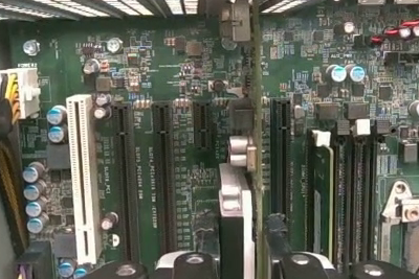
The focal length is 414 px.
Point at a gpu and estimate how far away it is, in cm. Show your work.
Position in the image: (238, 230)
Edge pixels: (220, 251), (253, 250)
Apparent size = sqrt((253 - 220)^2 + (251 - 250)^2) = 33 px
True size ≈ 1.2 cm
Distance = focal length * true size / apparent size = 414 * 1.2 / 33 = 15.1 cm
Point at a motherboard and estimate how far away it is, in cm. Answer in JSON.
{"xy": [186, 104], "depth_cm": 21.6}
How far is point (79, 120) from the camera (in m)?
0.201
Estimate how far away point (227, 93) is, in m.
0.217
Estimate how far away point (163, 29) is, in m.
0.211
